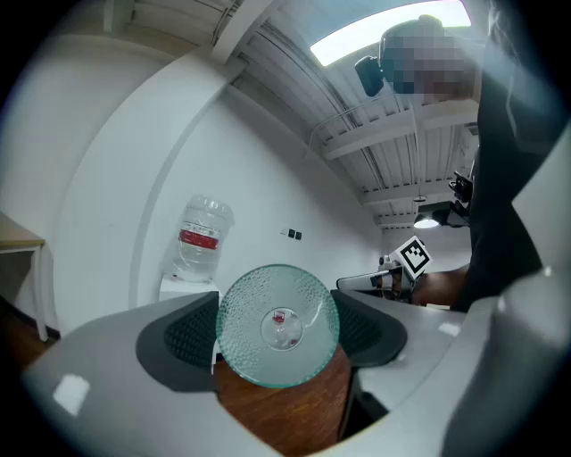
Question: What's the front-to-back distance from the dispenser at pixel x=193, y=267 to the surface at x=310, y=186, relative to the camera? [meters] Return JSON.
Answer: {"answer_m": 1.38}

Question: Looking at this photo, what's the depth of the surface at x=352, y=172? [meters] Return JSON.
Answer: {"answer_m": 2.92}

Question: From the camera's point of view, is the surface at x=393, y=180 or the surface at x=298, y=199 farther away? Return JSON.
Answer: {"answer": "surface at x=393, y=180"}

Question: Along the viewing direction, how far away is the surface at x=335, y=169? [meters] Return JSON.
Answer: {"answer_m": 2.48}

